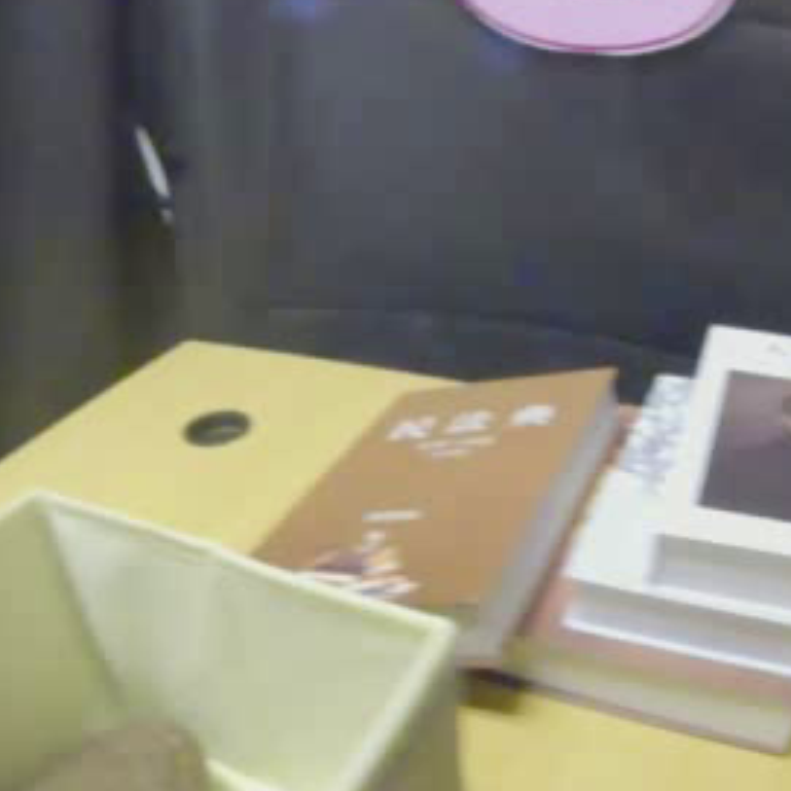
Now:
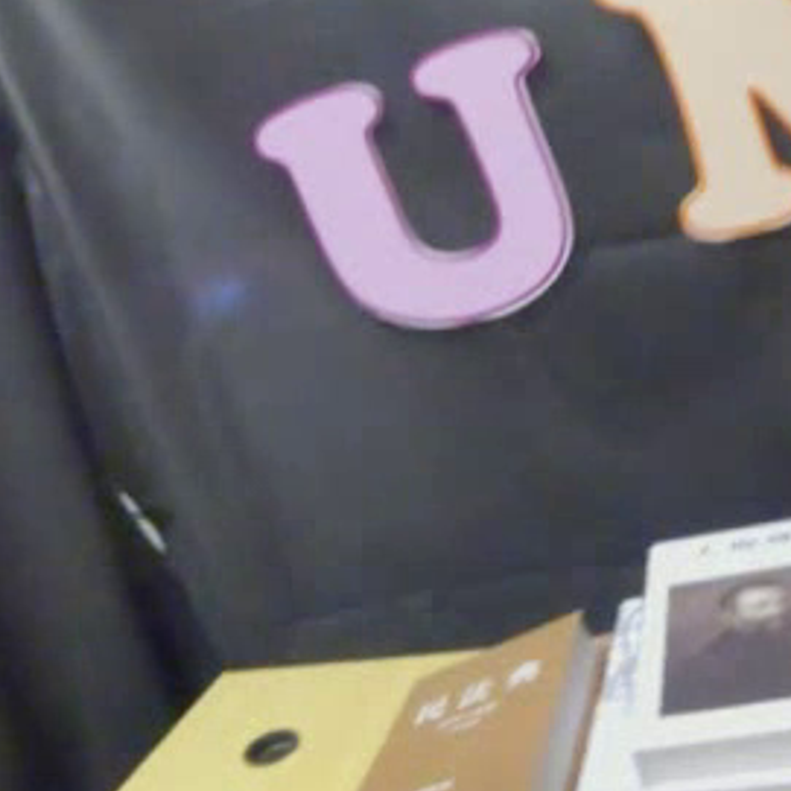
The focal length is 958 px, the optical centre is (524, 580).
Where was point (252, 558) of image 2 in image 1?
[258, 231]
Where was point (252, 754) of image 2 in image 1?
[194, 430]
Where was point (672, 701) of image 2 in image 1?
[711, 491]
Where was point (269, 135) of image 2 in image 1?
out of view
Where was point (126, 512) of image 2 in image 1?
[140, 153]
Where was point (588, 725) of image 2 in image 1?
[591, 495]
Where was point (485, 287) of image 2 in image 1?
[613, 23]
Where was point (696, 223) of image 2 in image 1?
out of view
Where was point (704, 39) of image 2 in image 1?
out of view
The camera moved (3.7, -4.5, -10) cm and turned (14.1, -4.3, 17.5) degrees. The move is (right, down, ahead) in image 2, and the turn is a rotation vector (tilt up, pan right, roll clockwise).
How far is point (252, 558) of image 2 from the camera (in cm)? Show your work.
Match in image 1: (258, 231)
Lens distortion: too large to triangulate
Depth by eye ~ 117.8 cm
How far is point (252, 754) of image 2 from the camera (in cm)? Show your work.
Match in image 1: (194, 430)
Lens distortion: too large to triangulate
Depth by eye ~ 85.3 cm
